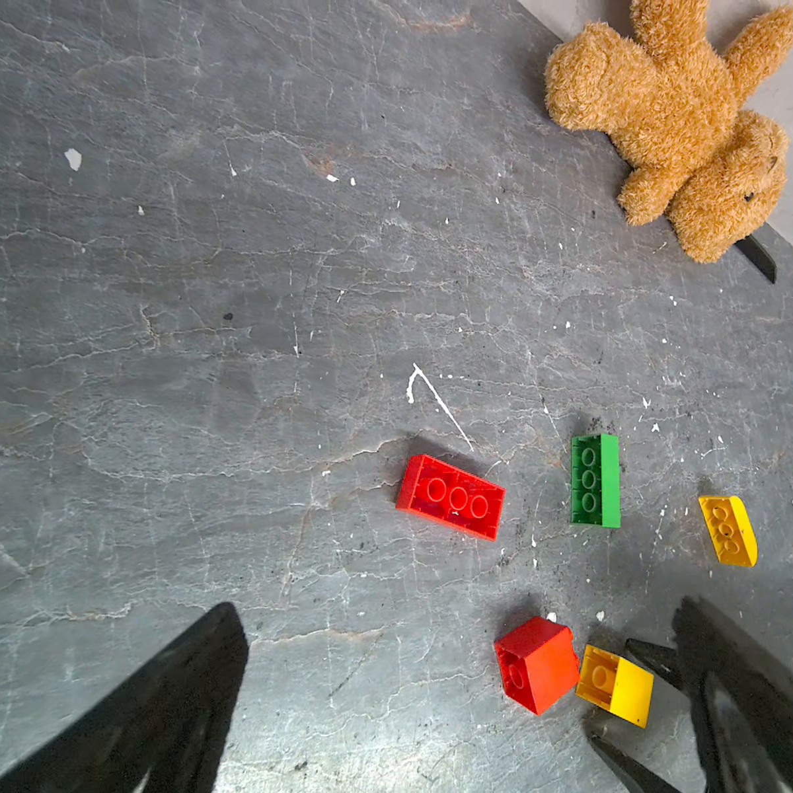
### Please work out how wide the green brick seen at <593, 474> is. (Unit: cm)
3.8 cm

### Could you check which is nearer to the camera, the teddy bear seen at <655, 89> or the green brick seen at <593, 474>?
the green brick

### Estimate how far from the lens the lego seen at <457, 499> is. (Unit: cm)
27.5 cm

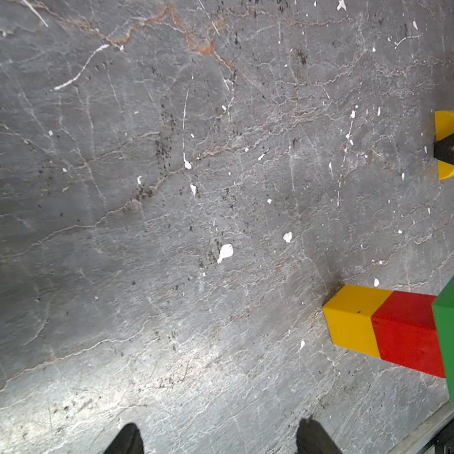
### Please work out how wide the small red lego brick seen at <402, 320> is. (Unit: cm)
3.5 cm

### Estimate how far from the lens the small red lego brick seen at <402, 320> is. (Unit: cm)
19.4 cm

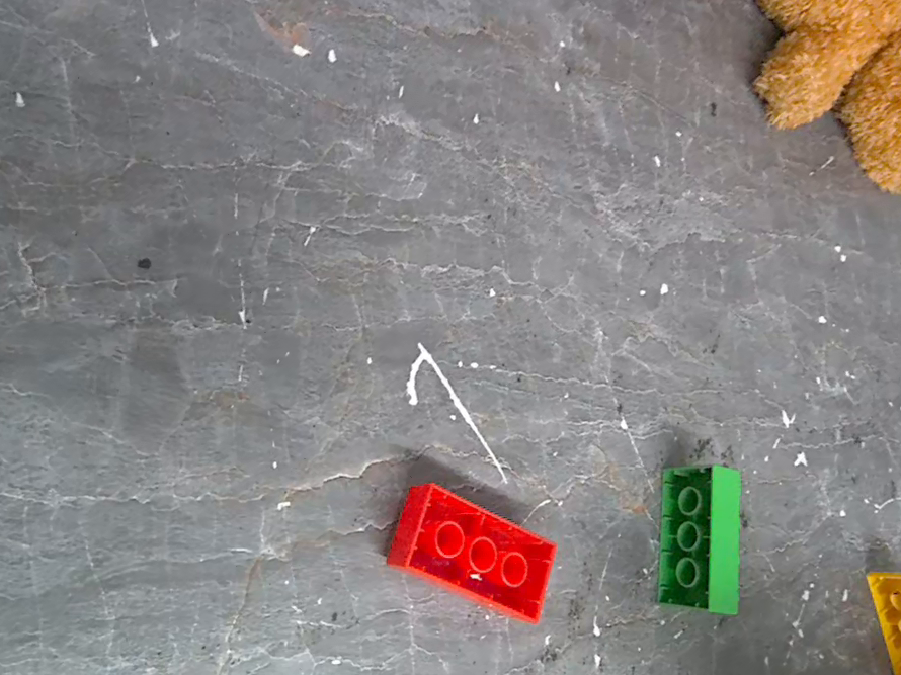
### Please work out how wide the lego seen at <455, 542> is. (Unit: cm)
3.2 cm

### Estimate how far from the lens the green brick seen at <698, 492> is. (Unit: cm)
32.8 cm

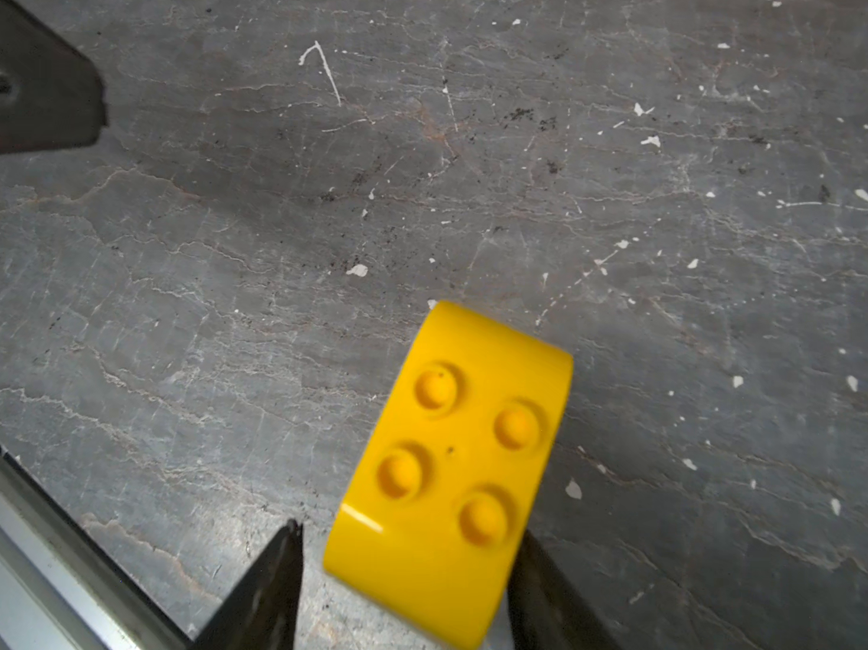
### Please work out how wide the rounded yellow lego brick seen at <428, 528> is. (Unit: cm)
3.2 cm

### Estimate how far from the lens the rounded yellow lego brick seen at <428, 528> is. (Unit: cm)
7.3 cm

